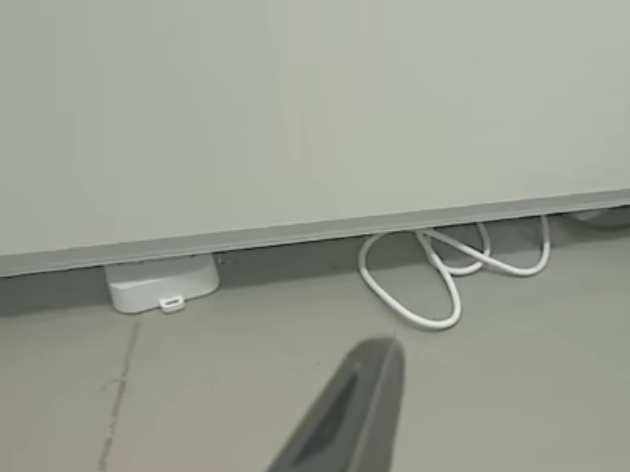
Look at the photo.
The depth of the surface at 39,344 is 755 mm.
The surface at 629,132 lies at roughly 677 mm from the camera.
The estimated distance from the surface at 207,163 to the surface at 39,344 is 225 mm.
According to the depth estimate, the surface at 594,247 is 769 mm from the camera.
